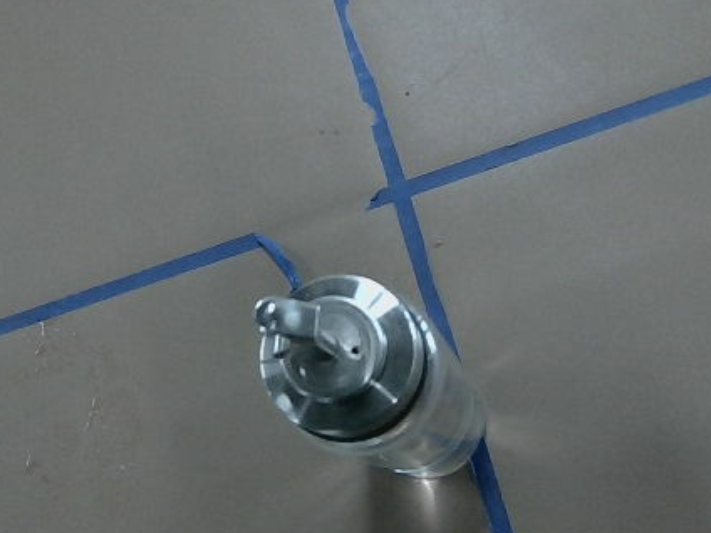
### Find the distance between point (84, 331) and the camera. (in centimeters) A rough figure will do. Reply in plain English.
Looking through the camera, point (84, 331) is about 45 centimeters away.

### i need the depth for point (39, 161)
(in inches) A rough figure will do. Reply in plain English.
In camera coordinates, point (39, 161) has a depth of 20 inches.

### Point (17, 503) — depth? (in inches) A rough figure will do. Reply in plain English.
The distance from the camera to point (17, 503) is 17 inches.

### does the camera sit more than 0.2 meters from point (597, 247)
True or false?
True

